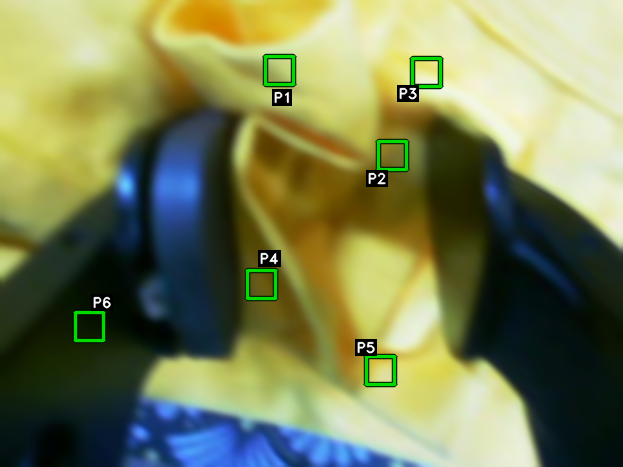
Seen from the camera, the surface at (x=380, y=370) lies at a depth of 4.4 in.
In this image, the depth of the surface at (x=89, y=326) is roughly 3.1 in.
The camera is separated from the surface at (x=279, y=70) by 3.6 in.
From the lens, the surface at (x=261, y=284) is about 4.1 in away.
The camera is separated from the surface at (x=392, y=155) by 4.0 in.
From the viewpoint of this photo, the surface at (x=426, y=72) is 3.8 in away.
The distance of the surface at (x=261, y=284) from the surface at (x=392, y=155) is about 1.3 in.
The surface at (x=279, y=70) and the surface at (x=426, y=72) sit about 1.0 in from each other.
